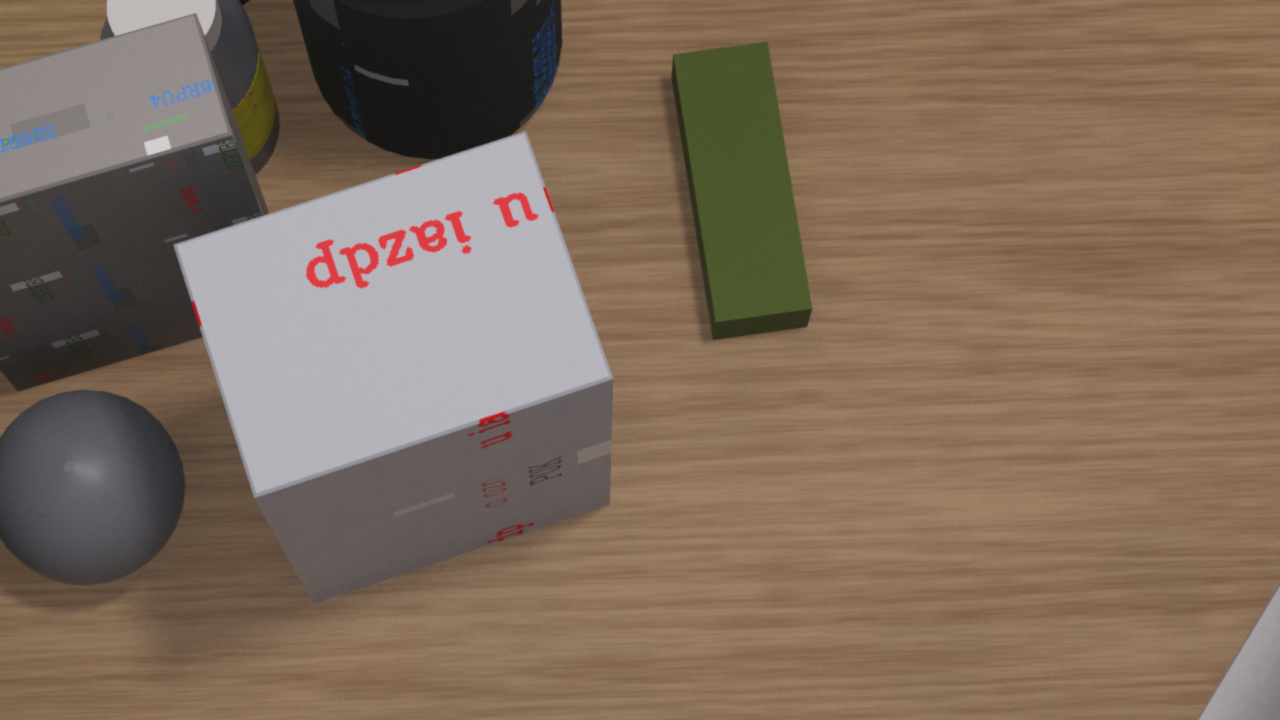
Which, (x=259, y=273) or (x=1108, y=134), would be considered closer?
(x=259, y=273)

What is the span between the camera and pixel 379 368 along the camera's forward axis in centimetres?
72.4

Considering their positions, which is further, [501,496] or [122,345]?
[122,345]

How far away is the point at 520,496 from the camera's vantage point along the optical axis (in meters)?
0.822

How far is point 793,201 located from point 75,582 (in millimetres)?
240

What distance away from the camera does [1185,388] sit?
890 mm

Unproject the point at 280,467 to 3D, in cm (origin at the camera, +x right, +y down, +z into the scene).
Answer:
(-8.8, 2.6, 71.7)

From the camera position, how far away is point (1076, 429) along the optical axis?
88.6 centimetres

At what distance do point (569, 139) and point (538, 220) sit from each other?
176 millimetres

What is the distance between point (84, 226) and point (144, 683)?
16.5cm

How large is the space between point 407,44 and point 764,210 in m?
0.135

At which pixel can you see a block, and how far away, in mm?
(740, 191), 880 mm

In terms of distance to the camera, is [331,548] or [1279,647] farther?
[1279,647]

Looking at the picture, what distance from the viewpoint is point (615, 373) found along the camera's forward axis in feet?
2.913

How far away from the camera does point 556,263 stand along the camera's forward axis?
28.79 inches

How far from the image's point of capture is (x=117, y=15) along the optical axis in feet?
2.644

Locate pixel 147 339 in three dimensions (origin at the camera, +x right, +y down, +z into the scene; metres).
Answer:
(-0.147, -0.006, 0.873)

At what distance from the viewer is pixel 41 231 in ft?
2.474

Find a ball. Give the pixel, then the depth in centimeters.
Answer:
(88,487), 82.0 centimeters
